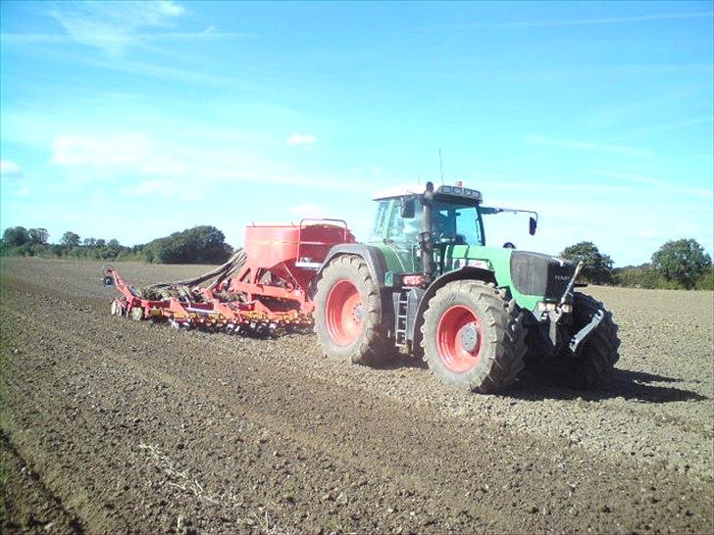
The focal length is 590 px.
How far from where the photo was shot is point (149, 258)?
44.8 meters

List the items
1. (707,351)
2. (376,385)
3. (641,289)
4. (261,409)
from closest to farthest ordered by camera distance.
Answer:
1. (261,409)
2. (376,385)
3. (707,351)
4. (641,289)

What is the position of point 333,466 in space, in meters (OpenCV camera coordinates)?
(-0.16, 1.35, 3.97)

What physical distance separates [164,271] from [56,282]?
434 inches

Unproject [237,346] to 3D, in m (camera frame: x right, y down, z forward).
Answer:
(-1.69, 1.12, 8.36)

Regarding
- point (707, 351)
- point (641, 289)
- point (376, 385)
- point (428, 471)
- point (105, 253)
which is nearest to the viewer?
point (428, 471)

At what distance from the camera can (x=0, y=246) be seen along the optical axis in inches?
1898

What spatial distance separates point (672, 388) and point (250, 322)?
5.81 meters

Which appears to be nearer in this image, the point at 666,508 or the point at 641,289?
the point at 666,508

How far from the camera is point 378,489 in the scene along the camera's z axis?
3.62 meters

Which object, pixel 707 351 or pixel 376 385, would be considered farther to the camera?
pixel 707 351

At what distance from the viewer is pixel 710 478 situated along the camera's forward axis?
4016 mm

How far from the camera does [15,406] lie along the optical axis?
202 inches

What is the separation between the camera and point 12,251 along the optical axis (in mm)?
50000

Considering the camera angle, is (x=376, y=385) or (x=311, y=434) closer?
(x=311, y=434)

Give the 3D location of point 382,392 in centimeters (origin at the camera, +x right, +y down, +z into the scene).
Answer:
(27, 129, 606)

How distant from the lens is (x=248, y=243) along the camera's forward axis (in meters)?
10.5

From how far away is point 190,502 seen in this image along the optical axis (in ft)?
11.2

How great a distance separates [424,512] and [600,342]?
150 inches

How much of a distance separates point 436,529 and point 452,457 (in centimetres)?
108

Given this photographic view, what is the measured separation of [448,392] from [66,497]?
12.2 ft

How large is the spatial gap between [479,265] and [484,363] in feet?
4.12

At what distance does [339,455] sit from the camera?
13.7 ft
